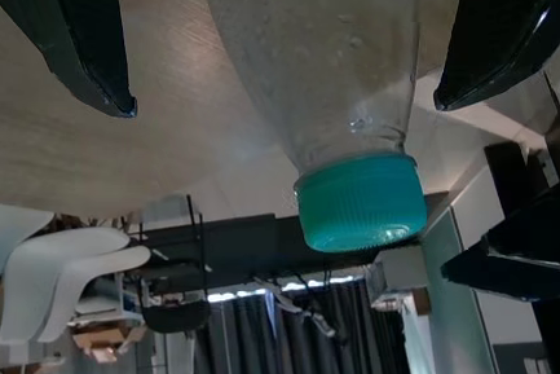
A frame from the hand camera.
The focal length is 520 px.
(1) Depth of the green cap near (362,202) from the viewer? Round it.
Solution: It's 4 inches away.
